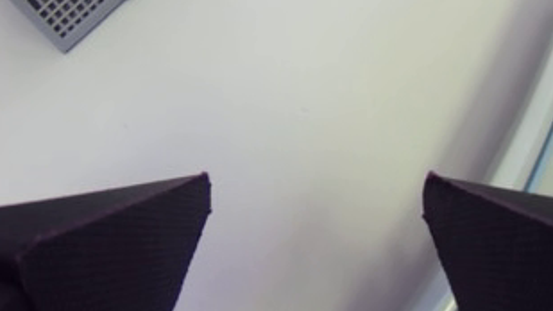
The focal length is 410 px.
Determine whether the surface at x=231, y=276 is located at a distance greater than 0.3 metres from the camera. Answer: no
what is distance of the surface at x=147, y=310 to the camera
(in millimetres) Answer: Depth: 82 millimetres.
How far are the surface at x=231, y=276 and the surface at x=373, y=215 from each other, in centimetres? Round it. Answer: About 8 centimetres apart.
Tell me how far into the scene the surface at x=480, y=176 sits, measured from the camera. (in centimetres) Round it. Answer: That's 19 centimetres.
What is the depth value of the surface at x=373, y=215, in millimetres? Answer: 193 millimetres.
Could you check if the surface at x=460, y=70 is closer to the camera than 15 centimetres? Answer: no
